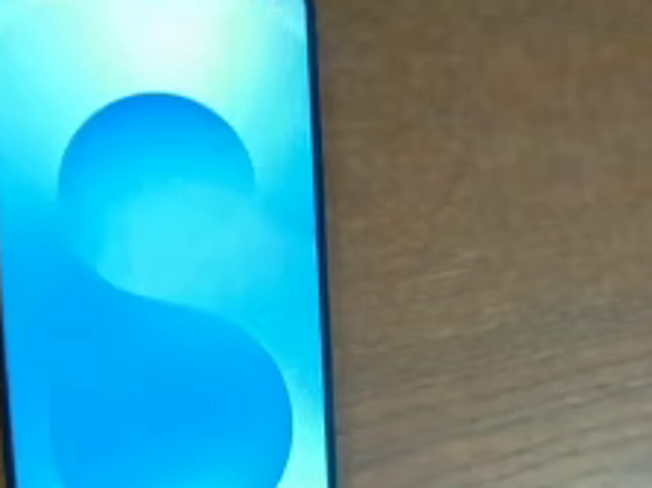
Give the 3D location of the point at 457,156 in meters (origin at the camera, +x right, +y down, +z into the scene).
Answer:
(0.032, -0.021, 0.242)

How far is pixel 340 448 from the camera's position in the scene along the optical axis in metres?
0.232

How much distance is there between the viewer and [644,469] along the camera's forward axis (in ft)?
0.839

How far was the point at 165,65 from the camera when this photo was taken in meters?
0.215

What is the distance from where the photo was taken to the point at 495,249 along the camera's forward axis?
245mm

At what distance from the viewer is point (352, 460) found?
23.3cm

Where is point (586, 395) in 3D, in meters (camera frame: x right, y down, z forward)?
(0.069, 0.041, 0.251)

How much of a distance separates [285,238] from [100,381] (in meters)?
0.053

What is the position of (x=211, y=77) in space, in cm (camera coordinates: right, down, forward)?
(-2.6, -3.7, 21.8)

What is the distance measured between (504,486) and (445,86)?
103 mm

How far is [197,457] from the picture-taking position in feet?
0.700

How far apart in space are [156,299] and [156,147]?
3.4cm

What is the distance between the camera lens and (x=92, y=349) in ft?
0.683

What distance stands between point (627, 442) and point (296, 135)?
0.399 feet

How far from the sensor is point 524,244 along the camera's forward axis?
0.247m

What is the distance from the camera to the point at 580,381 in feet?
0.822

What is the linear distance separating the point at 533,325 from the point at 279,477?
0.078 metres
